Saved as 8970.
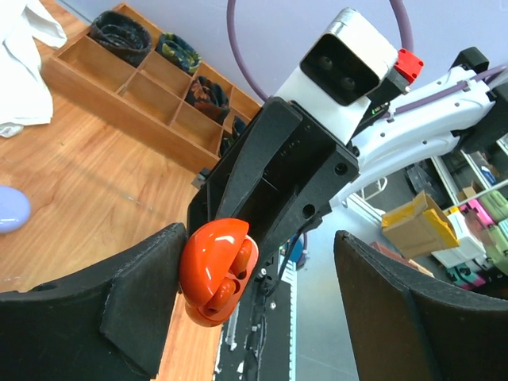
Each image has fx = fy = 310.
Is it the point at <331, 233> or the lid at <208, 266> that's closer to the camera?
lid at <208, 266>

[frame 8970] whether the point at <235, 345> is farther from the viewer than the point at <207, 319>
yes

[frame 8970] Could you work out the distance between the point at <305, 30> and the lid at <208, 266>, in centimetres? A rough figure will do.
60

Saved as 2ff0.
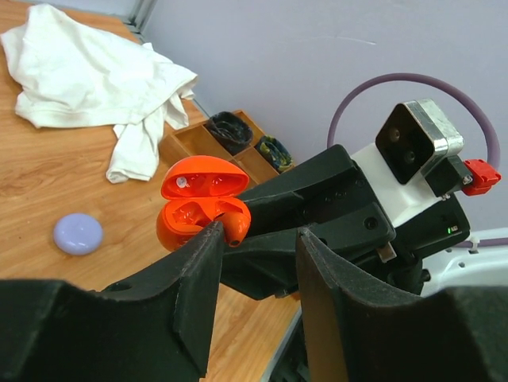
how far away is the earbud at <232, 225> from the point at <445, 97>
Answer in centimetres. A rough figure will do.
56

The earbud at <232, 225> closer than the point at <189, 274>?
no

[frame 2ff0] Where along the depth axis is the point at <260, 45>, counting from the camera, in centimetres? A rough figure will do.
67

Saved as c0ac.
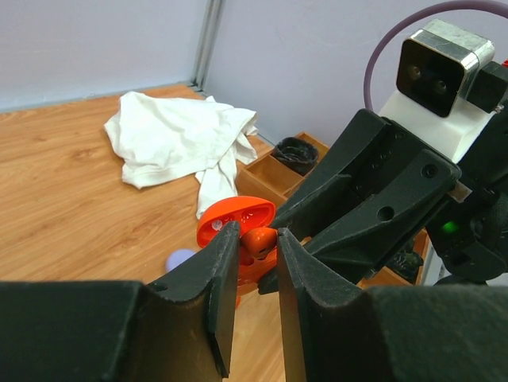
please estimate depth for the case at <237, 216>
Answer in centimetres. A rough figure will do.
16

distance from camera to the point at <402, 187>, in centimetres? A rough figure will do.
17

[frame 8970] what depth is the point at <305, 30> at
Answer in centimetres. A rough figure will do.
60

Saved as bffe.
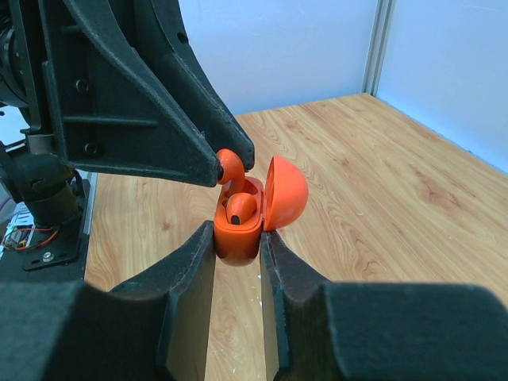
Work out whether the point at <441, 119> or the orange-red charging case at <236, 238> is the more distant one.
point at <441, 119>

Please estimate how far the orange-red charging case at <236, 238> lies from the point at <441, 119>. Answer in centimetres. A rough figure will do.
73

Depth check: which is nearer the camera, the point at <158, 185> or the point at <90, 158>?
point at <90, 158>

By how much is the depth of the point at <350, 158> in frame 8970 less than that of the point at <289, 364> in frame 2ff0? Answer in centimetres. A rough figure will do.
23

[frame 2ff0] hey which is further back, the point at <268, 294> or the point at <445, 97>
point at <445, 97>

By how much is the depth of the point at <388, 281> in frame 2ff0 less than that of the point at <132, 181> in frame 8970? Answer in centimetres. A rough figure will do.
14

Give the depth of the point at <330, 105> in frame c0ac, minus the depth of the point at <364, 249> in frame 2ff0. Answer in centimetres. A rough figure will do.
53

